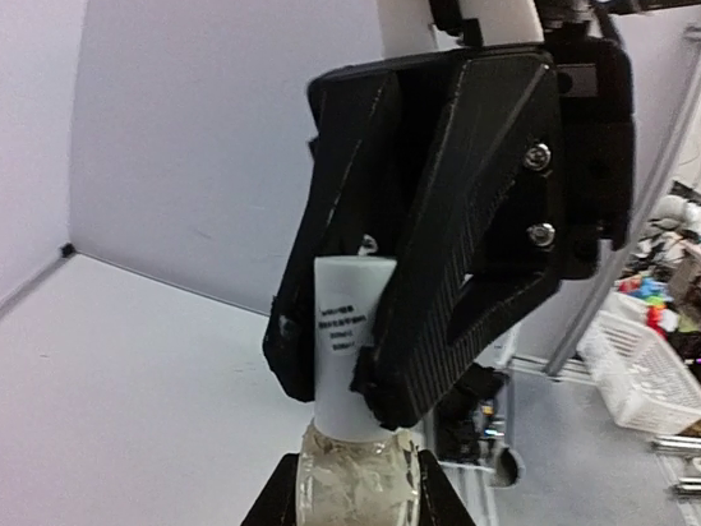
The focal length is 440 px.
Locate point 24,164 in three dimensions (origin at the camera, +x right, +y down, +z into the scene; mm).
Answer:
(-552, -160, 580)

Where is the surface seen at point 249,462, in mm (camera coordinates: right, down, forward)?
(-130, 256, 509)

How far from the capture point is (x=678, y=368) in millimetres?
807

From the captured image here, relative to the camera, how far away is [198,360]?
2.096ft

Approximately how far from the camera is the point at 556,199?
0.107 meters

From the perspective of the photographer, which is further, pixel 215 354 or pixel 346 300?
pixel 215 354

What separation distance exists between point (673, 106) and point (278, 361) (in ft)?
2.649

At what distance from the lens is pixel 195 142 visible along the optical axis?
686 millimetres

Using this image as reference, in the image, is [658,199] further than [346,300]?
Yes

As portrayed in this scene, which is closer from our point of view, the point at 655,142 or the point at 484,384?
the point at 484,384

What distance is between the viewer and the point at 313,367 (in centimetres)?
8.0

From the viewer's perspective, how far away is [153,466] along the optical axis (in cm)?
45.7

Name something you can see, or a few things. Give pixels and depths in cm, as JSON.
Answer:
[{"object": "white basket", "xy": [646, 375], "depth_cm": 90.4}, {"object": "small bottle", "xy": [353, 510], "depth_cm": 6.6}]

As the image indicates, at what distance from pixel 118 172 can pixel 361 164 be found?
2.536 ft

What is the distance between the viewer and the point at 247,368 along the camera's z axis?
2.157ft

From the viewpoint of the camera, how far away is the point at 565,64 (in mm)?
104

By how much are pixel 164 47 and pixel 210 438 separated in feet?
1.981
